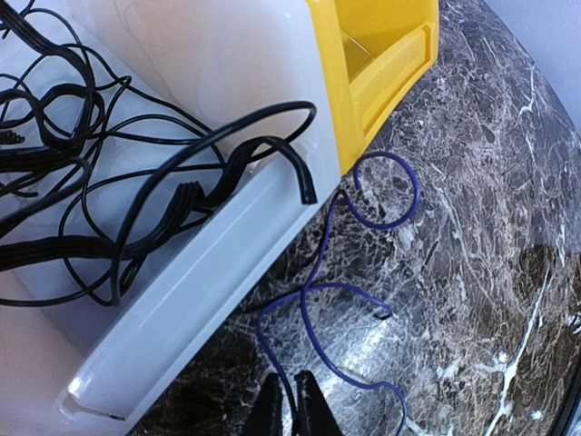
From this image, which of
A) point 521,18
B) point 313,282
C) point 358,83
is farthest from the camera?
point 521,18

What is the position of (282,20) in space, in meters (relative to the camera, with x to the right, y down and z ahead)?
(0.000, -0.045, 0.060)

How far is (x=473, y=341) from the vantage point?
0.15 meters

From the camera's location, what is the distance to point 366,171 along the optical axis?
0.499ft

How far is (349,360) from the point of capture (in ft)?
0.41

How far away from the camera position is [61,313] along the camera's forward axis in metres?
0.09

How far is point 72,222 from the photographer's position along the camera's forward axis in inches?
4.04

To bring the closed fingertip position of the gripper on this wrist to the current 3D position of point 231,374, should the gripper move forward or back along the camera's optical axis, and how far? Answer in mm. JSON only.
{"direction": "forward", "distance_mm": 18}

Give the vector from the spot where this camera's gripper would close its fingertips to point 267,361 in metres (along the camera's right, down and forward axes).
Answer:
(-0.009, 0.003, 0.023)

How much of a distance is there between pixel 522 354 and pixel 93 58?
0.32m

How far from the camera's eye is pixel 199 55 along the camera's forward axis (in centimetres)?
8.7

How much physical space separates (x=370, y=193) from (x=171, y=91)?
104 millimetres

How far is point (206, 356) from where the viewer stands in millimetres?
109

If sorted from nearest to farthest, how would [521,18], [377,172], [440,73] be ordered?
[377,172], [440,73], [521,18]

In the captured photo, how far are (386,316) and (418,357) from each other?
0.03m

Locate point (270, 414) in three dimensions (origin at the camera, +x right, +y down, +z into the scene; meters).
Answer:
(-0.003, 0.048, 0.067)

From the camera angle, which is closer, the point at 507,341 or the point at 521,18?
the point at 507,341

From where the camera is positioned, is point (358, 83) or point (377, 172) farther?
point (377, 172)

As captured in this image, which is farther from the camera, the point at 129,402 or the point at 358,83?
the point at 358,83

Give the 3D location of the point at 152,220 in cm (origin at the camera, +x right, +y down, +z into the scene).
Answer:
(-5.1, 0.0, 11.5)

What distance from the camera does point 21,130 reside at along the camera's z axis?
0.10 metres

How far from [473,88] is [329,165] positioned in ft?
0.68

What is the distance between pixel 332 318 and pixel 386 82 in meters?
0.10

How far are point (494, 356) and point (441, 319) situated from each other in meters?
0.06

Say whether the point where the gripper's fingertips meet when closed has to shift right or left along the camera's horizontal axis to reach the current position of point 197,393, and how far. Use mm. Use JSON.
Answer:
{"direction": "left", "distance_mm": 35}

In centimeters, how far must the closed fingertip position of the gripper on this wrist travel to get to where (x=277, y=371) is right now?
2.5

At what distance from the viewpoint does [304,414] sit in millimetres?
69
